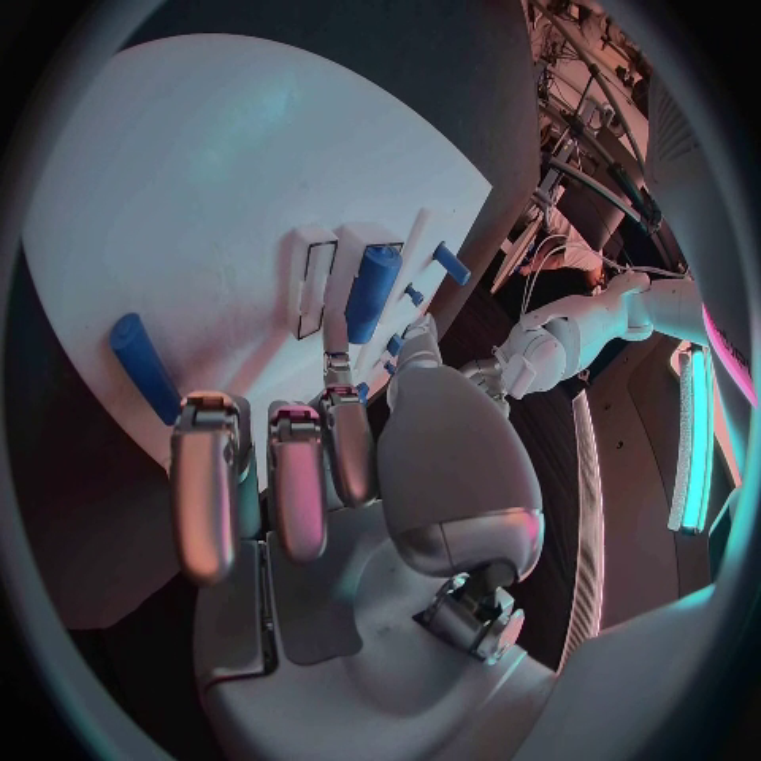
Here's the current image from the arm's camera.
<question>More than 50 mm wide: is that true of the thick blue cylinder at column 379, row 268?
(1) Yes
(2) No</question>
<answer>2</answer>
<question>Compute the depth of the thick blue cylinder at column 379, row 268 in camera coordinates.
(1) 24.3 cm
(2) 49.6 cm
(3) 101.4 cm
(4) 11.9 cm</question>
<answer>4</answer>
